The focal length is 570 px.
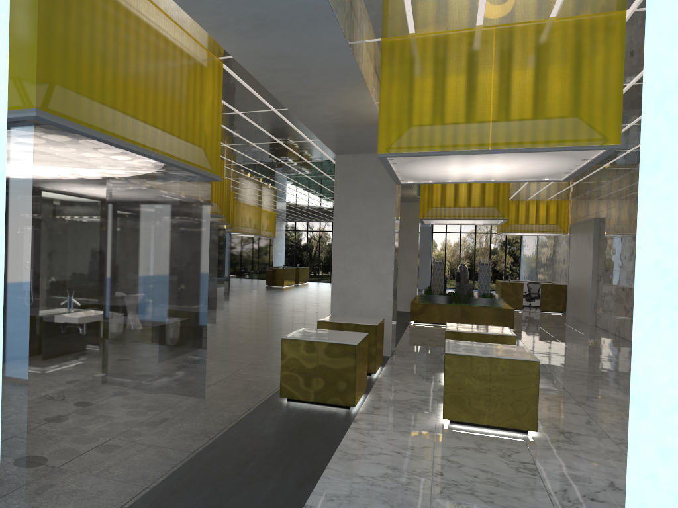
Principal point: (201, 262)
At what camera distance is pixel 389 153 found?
28.0 ft

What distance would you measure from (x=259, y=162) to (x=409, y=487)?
15.5 m

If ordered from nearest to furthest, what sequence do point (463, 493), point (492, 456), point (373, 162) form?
point (463, 493)
point (492, 456)
point (373, 162)

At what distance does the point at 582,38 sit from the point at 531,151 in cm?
158

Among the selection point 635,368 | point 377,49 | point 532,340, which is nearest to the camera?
point 635,368

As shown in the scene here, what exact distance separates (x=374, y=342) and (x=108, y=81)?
27.0ft

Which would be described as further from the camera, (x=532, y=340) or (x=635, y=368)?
(x=532, y=340)

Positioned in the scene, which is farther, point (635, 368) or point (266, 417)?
point (266, 417)

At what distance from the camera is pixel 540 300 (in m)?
29.7

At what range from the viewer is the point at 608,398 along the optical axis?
35.9 ft

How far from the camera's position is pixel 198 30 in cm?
841

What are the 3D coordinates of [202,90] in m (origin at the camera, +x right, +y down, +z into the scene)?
(0.03, -2.78, 9.16)

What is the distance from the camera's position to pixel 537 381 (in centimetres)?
830

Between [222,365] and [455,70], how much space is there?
305 inches

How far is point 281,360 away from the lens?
9.84 metres

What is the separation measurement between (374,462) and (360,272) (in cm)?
862

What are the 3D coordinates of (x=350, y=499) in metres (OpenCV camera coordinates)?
(1.58, 2.53, 6.02)

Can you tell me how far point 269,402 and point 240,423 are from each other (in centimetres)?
138

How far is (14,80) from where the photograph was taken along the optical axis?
5596 mm

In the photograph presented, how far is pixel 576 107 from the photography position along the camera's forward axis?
7.59 meters

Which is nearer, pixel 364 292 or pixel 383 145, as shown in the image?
pixel 383 145

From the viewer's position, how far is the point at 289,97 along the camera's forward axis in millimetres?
9937

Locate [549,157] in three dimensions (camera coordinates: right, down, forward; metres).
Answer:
(5.11, -1.55, 8.30)
